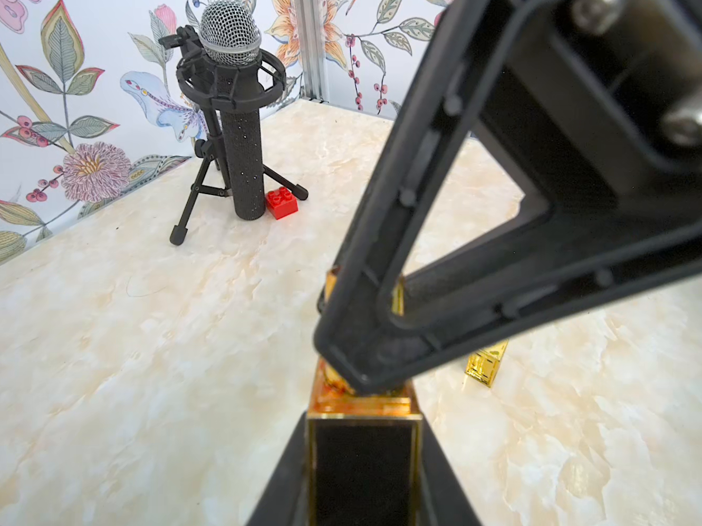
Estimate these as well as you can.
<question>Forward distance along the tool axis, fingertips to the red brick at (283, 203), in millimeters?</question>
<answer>363 mm ahead.</answer>
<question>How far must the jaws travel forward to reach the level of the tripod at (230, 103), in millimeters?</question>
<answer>Something like 265 mm.</answer>
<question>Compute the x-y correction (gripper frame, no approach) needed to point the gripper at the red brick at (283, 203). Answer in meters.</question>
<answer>It's 0.105 m left and 0.090 m down in the gripper's frame.</answer>
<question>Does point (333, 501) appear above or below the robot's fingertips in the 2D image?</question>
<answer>Point (333, 501) appears below the robot's fingertips in the 2D image.</answer>
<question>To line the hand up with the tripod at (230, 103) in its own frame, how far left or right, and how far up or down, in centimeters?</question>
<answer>To line the gripper up with the tripod at (230, 103) in its own frame, it should move 11.8 cm left and 4.0 cm up.</answer>
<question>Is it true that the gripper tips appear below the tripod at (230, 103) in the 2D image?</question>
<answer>Yes.</answer>
